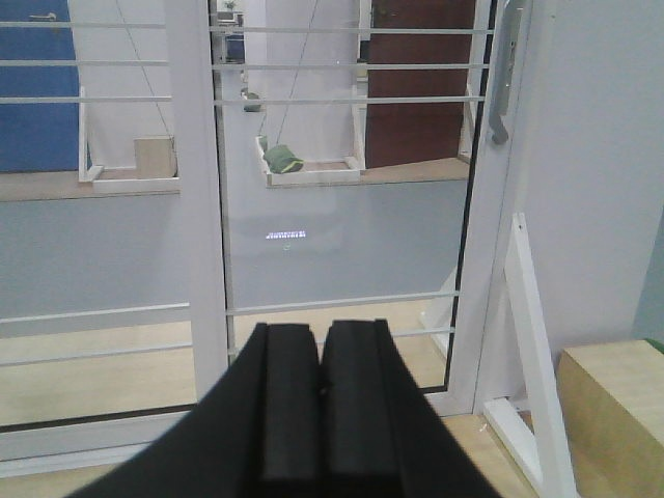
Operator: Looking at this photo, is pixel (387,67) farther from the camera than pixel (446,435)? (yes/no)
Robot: yes
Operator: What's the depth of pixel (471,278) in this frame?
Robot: 118.8 centimetres
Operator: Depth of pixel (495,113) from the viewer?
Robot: 107.1 centimetres
